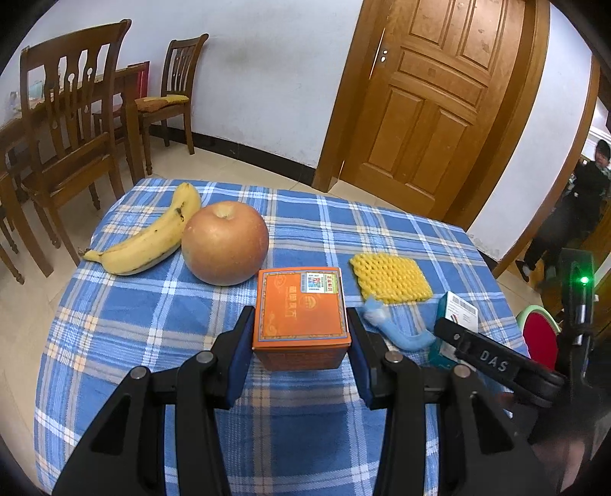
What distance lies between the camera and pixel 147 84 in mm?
1224

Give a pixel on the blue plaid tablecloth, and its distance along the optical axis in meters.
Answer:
[153, 313], 0.157 meters

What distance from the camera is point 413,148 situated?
4.015 ft

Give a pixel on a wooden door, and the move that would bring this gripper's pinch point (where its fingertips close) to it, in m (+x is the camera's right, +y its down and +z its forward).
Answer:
(432, 99), offset (0.740, -0.911, 0.855)

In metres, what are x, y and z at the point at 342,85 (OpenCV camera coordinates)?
(0.203, -0.854, 0.970)

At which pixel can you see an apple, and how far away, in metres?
[224,242], 0.156 metres

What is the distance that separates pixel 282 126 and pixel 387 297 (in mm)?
1338

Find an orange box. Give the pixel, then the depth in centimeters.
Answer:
[301,309], 10.7 centimeters

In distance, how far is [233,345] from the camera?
86 mm

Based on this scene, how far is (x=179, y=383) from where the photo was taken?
0.198 ft

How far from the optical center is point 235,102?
4.105ft

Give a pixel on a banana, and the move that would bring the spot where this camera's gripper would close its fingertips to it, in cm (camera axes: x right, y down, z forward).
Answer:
[149, 237], offset (-13.1, -4.8, 3.9)

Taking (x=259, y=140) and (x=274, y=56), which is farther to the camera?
(x=259, y=140)

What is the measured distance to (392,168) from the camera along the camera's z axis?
1.37 m

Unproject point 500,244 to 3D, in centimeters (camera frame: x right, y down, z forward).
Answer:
(122.6, -4.9, 107.5)

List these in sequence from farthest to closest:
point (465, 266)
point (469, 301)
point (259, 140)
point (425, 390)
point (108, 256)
point (259, 140) > point (465, 266) > point (469, 301) > point (108, 256) > point (425, 390)

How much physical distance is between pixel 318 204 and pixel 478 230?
1.30 meters

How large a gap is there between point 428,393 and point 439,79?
4.928 ft

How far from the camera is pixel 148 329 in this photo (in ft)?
0.48

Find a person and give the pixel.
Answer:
(573, 198)

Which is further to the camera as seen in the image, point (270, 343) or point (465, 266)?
point (465, 266)

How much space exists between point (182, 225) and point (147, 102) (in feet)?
5.00

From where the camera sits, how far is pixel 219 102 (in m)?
1.28
